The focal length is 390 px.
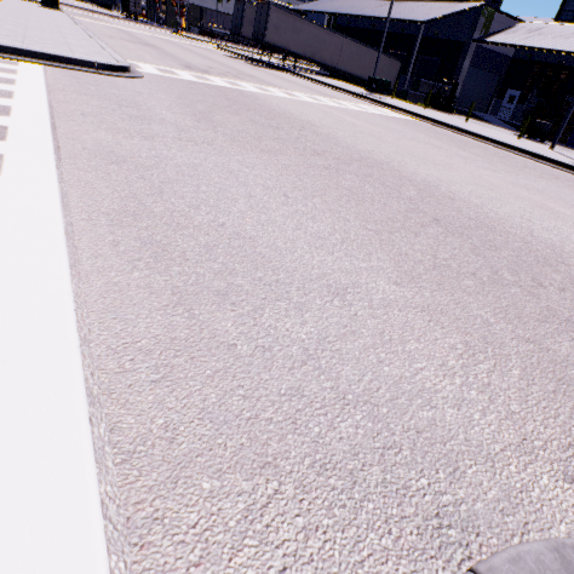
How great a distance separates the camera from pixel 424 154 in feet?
38.6

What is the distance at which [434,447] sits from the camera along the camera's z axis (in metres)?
2.20

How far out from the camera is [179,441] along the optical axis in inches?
79.5

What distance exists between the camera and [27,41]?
1346cm

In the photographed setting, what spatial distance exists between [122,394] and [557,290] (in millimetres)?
4951

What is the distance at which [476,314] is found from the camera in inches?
146

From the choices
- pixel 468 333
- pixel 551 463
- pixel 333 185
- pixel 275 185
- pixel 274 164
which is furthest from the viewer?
pixel 274 164

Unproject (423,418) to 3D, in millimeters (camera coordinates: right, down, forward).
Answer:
(890, 856, 2394)

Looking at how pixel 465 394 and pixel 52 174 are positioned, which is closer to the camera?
pixel 465 394

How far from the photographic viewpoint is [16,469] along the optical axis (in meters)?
1.79

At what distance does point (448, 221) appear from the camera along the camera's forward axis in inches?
247

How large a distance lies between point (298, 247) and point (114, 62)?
41.5 feet

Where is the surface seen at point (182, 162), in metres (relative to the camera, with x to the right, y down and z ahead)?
(-1.58, -1.89, 6.30)

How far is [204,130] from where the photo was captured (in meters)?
8.64

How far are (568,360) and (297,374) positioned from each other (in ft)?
8.41

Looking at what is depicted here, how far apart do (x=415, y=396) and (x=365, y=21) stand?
2117 inches

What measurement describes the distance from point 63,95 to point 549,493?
10601mm

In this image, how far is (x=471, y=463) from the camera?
7.01 feet

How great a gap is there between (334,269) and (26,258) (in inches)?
105

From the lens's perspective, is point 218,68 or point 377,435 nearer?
point 377,435

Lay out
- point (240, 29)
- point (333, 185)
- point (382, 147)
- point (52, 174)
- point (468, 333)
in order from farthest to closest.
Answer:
point (240, 29), point (382, 147), point (333, 185), point (52, 174), point (468, 333)

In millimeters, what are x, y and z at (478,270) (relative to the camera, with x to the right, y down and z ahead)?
(2416, -199, 4679)

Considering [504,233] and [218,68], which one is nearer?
[504,233]
